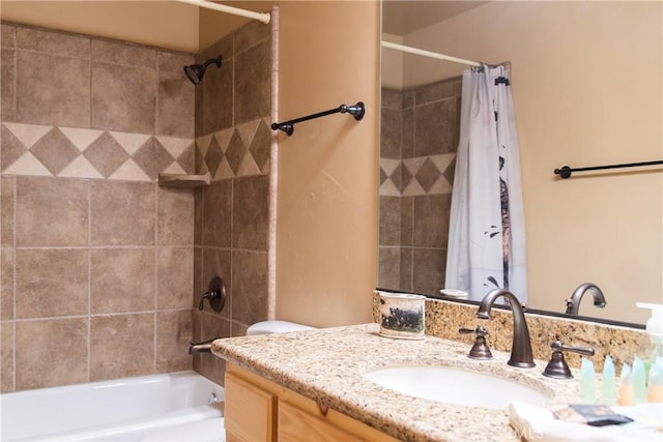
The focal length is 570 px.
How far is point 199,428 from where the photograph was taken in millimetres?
1974

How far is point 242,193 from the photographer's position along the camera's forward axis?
8.19ft

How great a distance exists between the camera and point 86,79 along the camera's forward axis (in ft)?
8.93

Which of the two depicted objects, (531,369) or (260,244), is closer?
(531,369)

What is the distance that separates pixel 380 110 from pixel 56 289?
6.01 ft

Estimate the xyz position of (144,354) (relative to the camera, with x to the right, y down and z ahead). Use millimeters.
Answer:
(-943, 674, 2857)

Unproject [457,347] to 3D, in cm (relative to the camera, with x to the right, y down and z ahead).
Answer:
(30, 30, 135)

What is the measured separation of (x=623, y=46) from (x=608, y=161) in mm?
229

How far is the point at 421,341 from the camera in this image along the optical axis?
4.66ft

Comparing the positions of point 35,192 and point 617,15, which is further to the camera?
point 35,192

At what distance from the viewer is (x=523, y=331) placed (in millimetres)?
1149

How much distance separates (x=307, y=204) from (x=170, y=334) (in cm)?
130

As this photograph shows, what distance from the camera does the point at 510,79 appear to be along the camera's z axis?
1.34 m

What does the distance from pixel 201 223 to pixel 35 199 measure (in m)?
0.76

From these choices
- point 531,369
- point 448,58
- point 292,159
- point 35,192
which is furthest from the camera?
point 35,192

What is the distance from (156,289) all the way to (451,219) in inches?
73.6

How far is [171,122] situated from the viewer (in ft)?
9.66

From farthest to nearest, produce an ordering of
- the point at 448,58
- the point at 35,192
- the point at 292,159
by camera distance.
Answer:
1. the point at 35,192
2. the point at 292,159
3. the point at 448,58

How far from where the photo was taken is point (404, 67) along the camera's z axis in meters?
1.64

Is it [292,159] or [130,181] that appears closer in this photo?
[292,159]

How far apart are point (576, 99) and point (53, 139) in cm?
232

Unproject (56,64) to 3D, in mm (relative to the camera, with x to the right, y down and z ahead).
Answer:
(-1287, -732, 2652)

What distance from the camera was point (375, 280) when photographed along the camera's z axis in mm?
1745
